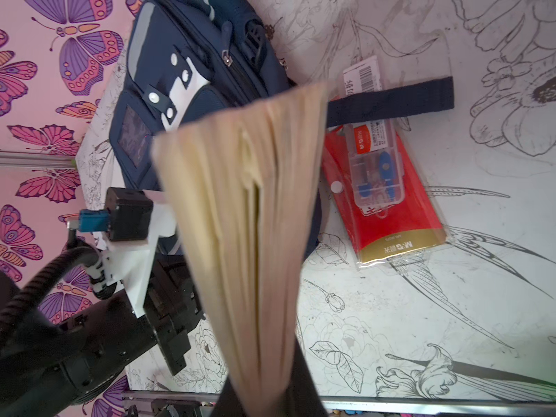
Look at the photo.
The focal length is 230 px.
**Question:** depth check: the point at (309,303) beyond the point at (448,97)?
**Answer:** yes

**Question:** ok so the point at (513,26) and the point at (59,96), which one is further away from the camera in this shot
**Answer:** the point at (59,96)

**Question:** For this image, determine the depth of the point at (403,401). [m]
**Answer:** about 0.247 meters

